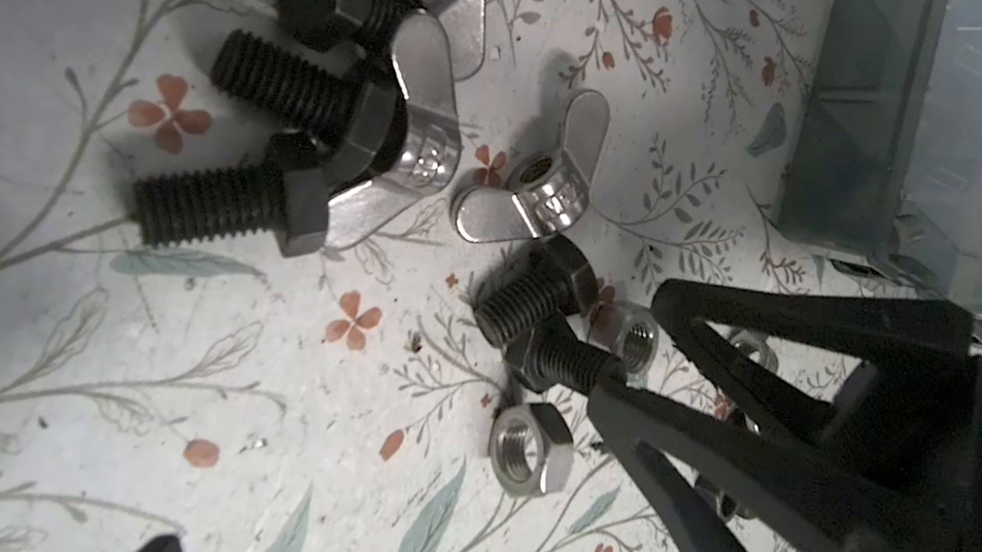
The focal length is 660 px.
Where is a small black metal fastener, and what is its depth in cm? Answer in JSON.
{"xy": [553, 289], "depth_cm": 18.6}
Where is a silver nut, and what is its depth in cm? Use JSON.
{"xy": [533, 443], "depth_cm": 19.0}
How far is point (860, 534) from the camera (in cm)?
9.3
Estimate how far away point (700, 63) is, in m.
0.248
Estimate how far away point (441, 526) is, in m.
0.192
